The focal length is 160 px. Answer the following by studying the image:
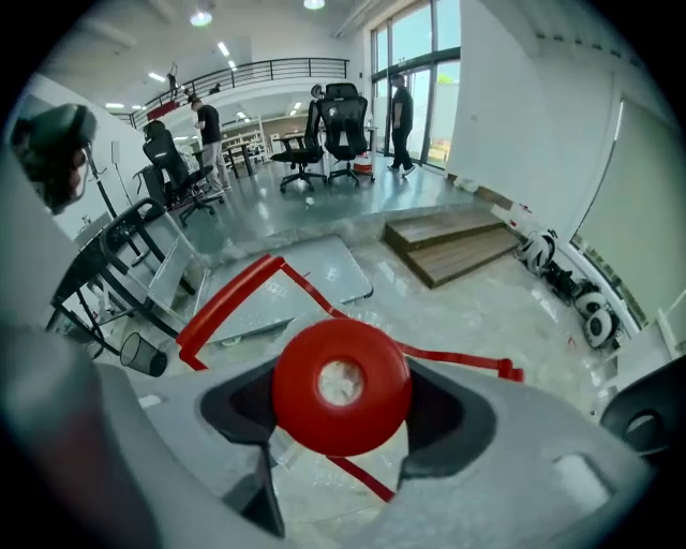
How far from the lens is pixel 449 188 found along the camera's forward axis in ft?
6.662

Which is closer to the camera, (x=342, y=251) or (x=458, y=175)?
(x=342, y=251)

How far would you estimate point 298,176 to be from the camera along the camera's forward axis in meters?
1.823

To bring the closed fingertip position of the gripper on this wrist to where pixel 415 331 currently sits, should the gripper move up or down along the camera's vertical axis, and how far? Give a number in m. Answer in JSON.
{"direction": "down", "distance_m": 0.255}

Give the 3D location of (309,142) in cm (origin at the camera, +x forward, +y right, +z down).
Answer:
(147.3, -38.2, -153.2)

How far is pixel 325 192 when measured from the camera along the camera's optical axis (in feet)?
5.594

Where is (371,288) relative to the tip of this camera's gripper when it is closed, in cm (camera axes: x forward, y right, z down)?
(77.6, 15.9, -0.2)

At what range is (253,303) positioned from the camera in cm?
82.7

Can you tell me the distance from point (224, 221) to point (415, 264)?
70.90 inches

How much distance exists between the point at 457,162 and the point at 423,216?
1.959 metres

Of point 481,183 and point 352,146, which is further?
point 481,183

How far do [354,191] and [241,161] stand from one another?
19.095ft

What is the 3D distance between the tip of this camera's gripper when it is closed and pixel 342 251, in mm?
1045

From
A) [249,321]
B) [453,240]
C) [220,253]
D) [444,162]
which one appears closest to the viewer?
[249,321]

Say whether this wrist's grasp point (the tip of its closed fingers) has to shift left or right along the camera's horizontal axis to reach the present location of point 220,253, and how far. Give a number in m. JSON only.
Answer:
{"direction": "left", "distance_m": 0.893}

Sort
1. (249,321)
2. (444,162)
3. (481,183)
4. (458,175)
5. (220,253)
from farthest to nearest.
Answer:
1. (444,162)
2. (458,175)
3. (481,183)
4. (220,253)
5. (249,321)

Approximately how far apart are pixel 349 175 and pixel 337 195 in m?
0.556

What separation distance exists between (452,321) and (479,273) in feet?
2.144

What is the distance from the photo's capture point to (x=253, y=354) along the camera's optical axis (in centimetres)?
81.1

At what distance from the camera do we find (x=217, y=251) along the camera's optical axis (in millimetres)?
1010

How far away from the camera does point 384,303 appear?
1037mm

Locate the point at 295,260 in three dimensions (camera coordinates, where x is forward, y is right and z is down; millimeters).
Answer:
(1071, -327, -133)

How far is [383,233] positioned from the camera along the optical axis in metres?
1.458

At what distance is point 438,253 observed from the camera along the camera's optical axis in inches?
48.30

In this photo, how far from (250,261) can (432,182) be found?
2.718 metres

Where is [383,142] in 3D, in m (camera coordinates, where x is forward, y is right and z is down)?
(3.940, 1.182, -4.117)

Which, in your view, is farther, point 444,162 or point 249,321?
point 444,162
